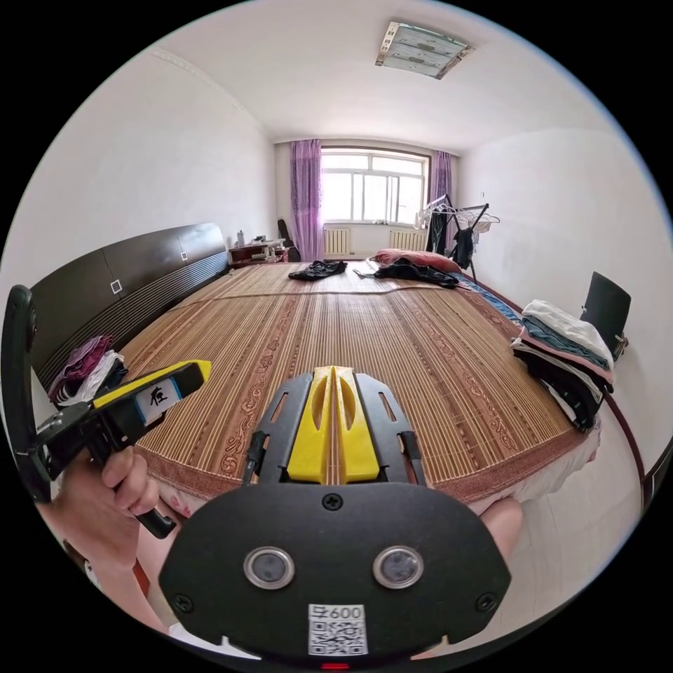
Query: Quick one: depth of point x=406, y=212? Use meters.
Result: 4.691m.
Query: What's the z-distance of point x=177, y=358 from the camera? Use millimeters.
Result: 783mm.
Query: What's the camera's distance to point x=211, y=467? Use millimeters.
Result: 405mm.
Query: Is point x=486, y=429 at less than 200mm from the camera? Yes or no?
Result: No.
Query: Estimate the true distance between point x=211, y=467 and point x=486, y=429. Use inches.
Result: 31.1in.
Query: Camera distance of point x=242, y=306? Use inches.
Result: 49.4in.
